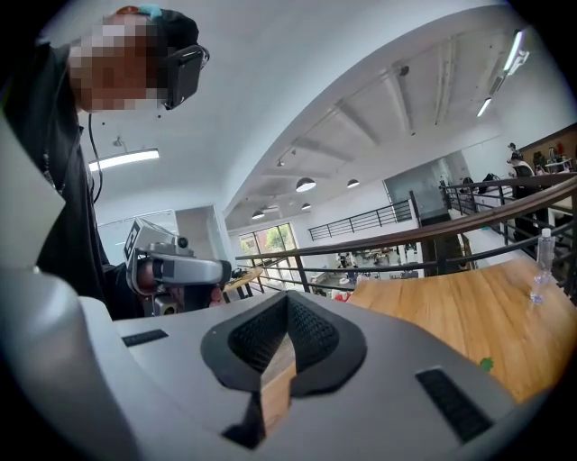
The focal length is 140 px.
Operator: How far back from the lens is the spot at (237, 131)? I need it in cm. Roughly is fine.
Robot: approximately 171 cm
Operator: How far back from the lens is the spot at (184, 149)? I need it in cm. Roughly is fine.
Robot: approximately 208 cm
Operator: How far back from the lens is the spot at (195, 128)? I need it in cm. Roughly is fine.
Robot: approximately 179 cm
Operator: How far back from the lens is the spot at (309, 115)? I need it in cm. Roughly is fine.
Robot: approximately 90 cm
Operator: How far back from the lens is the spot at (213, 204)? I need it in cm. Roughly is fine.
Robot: approximately 260 cm
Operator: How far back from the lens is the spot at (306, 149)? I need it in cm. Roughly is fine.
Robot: approximately 357 cm
